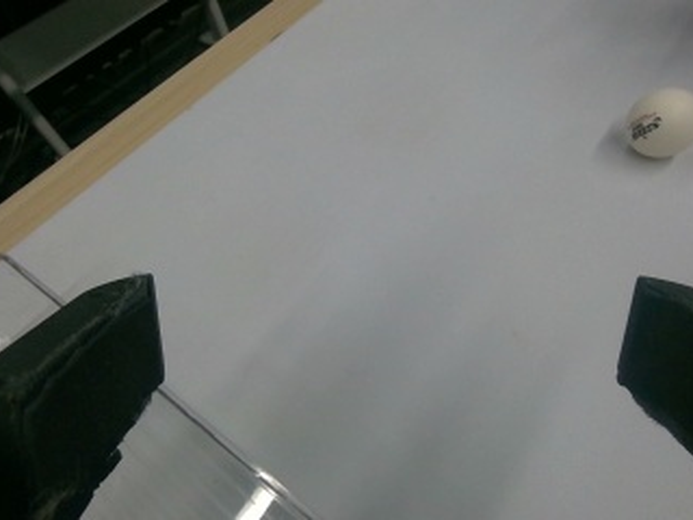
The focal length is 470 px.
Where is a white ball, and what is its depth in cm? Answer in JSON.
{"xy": [665, 118], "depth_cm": 26.4}
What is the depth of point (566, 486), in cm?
19.7
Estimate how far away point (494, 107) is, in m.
0.351
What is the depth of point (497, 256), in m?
0.272
